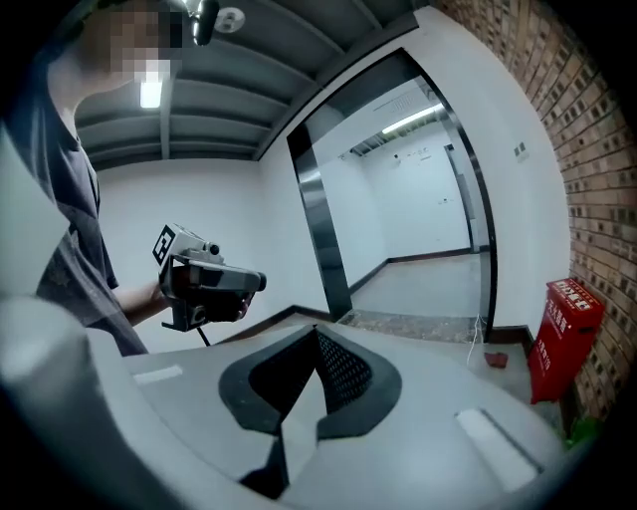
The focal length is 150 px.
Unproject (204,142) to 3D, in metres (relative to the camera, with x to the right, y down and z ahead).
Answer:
(-1.587, -1.530, 1.539)

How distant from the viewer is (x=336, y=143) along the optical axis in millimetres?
2241

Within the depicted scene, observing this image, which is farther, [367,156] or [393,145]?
[367,156]

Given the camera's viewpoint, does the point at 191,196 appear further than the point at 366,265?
No

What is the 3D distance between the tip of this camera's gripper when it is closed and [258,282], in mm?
101

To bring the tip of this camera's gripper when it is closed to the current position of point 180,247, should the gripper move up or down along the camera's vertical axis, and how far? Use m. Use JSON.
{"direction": "up", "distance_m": 0.059}

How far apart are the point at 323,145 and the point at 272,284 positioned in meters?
2.406

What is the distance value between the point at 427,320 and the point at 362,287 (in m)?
1.582

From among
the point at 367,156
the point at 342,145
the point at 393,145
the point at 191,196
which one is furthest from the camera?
the point at 367,156

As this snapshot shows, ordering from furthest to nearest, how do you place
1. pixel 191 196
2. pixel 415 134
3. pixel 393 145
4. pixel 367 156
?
pixel 367 156
pixel 393 145
pixel 415 134
pixel 191 196

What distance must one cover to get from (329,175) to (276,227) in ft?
4.914

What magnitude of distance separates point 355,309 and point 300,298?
2.843ft

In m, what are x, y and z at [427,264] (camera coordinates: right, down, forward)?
(2.521, 0.288, 3.015)

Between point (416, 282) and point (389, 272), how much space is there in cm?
99.4

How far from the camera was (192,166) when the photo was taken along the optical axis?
64.00 inches

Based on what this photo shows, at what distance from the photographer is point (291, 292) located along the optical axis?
95.85 inches

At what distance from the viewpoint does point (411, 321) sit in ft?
4.663

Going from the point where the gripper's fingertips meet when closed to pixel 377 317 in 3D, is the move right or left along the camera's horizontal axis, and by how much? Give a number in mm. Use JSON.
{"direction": "right", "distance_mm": 755}

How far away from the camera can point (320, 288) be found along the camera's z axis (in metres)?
1.916

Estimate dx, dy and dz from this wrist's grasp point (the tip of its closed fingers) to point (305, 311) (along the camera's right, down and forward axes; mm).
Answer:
(-192, 881, 2169)

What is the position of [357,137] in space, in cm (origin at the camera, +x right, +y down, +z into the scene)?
(69.6, -198.1, 221.1)

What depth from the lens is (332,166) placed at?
9.543 feet

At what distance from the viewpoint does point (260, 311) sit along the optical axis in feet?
6.828

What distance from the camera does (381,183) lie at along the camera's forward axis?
3.822 metres

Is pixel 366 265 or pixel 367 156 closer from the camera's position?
pixel 366 265

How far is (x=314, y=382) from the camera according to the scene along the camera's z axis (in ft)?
3.273

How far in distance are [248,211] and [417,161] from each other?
399.1cm
